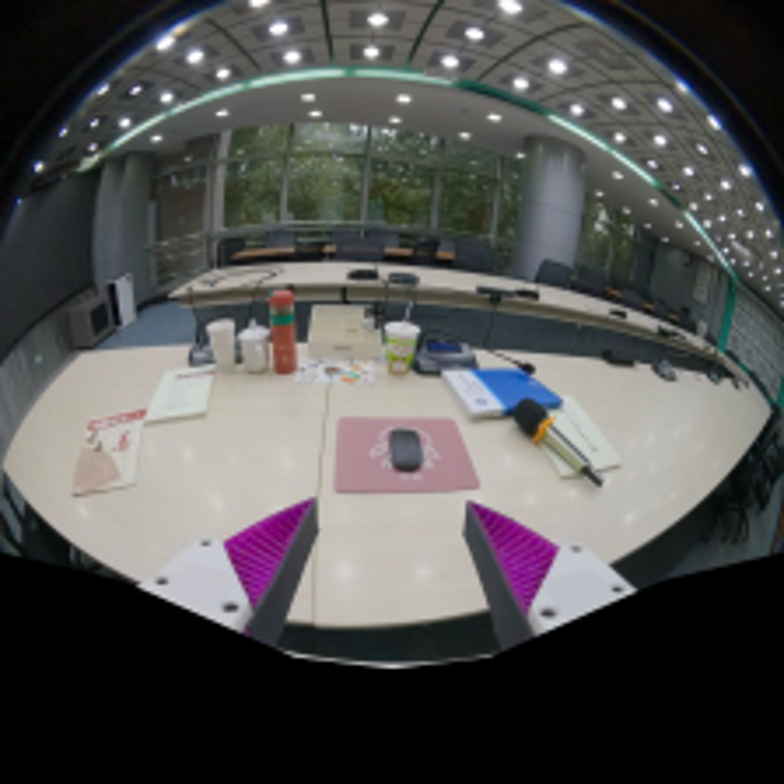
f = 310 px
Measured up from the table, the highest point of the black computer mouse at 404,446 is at 0.019 m.
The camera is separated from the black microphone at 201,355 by 0.809 m.
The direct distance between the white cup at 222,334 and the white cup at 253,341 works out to 0.095 m.
